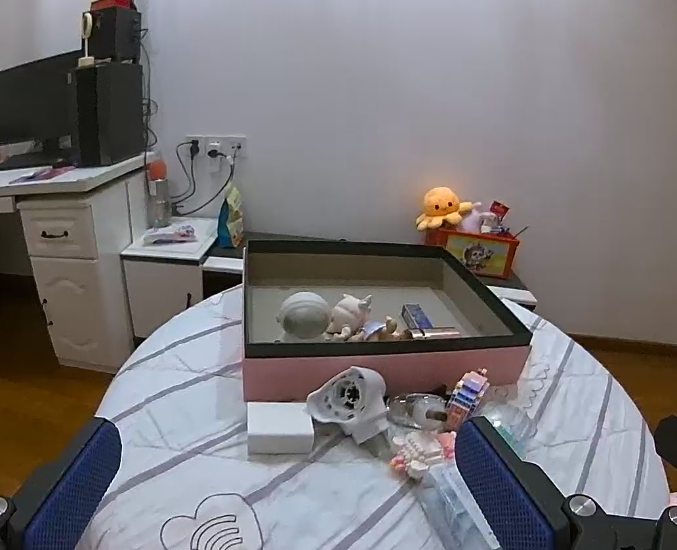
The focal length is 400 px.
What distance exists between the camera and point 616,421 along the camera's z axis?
33.9 cm

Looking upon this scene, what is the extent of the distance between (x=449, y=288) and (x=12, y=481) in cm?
125.2

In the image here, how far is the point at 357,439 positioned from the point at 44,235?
4.085 ft

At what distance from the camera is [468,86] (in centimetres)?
139.5

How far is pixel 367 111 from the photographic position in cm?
144.4

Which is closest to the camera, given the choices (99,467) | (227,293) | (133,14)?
(99,467)

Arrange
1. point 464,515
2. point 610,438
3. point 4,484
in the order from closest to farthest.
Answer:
point 464,515
point 610,438
point 4,484

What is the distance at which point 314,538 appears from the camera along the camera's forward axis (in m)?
0.216

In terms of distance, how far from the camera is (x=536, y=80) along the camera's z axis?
1364 millimetres

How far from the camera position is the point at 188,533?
203 millimetres

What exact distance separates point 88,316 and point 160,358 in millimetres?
1070

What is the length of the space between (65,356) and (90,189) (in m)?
0.678

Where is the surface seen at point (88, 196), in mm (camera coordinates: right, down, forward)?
(-740, -250, 1033)

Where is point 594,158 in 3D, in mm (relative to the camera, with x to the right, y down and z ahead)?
(1148, -524, 1481)

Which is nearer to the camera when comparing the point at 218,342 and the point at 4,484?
the point at 218,342

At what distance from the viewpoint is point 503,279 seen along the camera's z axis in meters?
1.462

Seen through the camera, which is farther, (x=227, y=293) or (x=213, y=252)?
(x=213, y=252)

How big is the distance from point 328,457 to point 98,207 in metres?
1.138

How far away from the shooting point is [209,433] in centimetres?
28.7

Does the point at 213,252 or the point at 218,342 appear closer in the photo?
the point at 218,342

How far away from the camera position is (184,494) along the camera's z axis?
0.230 m

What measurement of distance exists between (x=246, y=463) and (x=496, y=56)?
5.325 ft

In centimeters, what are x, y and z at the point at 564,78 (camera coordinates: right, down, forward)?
(96.4, -82.0, 135.2)
